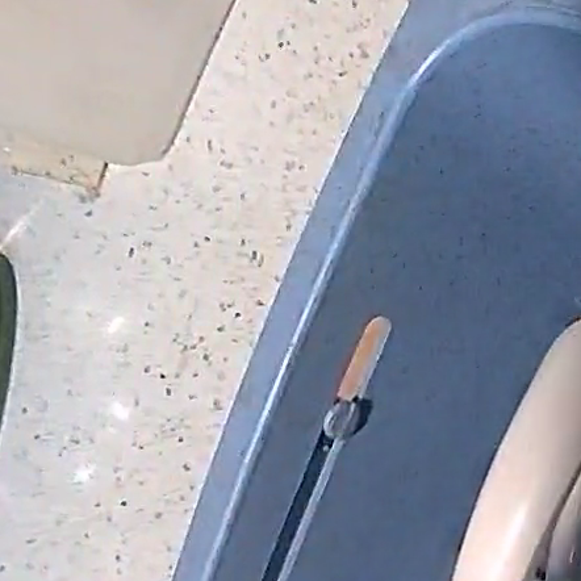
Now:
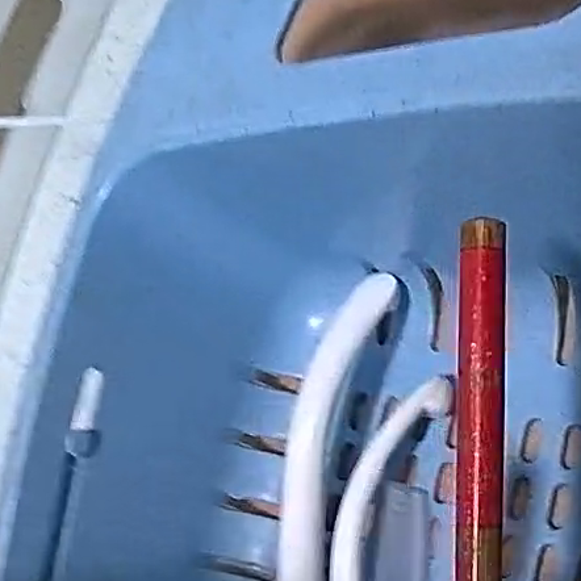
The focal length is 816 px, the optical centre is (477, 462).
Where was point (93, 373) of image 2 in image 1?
[380, 325]
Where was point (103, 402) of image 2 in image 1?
[382, 362]
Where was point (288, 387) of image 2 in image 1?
out of view
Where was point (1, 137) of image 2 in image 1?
out of view
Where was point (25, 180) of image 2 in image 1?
out of view
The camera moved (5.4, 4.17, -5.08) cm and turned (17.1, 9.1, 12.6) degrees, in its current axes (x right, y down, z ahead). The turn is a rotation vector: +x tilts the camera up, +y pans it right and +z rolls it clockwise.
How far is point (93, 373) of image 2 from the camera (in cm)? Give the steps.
Same point in image 1: (380, 325)
Lens distortion: too large to triangulate
Depth by eye ≈ 17.9 cm
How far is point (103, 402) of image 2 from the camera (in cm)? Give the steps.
Same point in image 1: (382, 362)
Lens distortion: too large to triangulate
Depth by eye ≈ 18.2 cm
